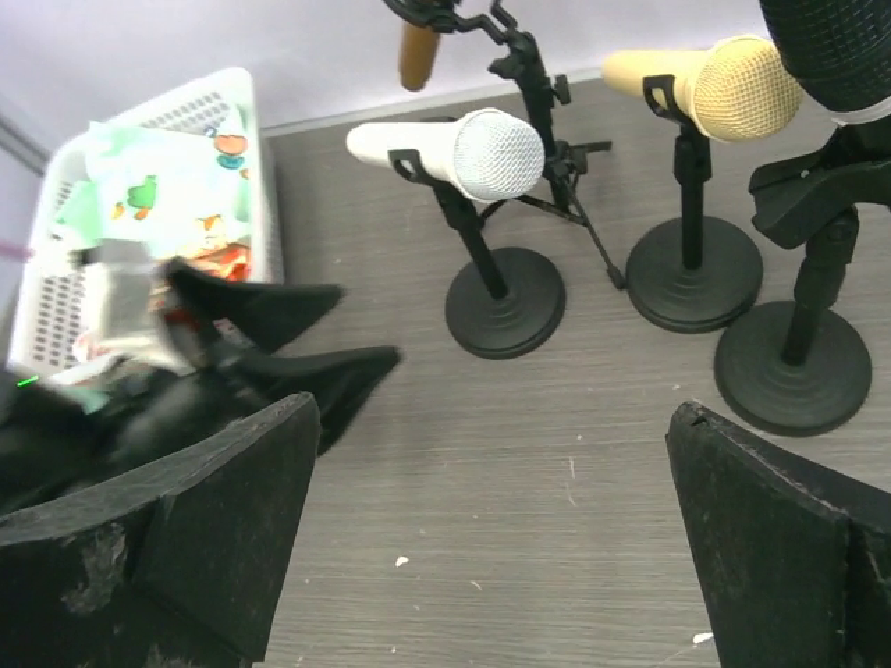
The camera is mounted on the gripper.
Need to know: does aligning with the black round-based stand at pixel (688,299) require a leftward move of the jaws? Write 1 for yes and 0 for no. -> 0
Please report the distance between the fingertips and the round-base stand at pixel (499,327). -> Approx. 37.7 cm
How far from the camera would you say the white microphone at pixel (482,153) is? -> Approx. 31.0 cm
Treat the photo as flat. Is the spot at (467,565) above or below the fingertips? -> Below
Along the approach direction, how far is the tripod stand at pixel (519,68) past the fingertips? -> Approx. 32.5 cm
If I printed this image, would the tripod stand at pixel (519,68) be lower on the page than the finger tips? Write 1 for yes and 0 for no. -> 0
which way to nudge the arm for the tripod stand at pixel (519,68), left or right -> Right
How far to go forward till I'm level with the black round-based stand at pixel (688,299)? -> Approx. 25.6 cm
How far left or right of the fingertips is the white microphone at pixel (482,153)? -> 0.7 cm left
